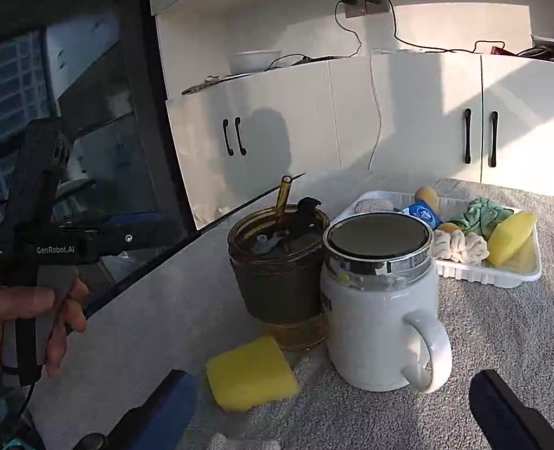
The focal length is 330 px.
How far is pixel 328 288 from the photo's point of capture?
0.720 ft

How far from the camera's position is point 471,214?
373 millimetres

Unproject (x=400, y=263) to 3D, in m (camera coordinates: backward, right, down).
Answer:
(-0.186, 0.073, 0.022)

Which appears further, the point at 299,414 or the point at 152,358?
the point at 152,358

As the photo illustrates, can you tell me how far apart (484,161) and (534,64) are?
0.27 m

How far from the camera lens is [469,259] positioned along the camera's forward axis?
0.31 metres

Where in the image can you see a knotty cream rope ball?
(458, 244)

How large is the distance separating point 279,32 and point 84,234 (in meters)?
1.38

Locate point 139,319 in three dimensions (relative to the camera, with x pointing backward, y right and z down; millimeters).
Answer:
(-389, -179, 112)

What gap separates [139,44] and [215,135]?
57.2 centimetres

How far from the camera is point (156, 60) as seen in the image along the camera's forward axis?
121.4 cm

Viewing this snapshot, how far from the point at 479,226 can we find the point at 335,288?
0.864 ft

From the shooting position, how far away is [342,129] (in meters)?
0.86

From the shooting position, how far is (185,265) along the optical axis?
1.616 feet

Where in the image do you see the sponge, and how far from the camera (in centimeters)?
(252, 374), 23.9 centimeters

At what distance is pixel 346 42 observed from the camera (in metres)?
1.12

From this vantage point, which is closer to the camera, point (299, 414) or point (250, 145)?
point (299, 414)

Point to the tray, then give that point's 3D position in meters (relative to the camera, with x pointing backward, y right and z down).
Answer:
[487,273], at (-0.295, 0.219, 0.045)

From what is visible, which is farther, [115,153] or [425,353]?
[115,153]

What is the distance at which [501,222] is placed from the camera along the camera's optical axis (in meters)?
0.34
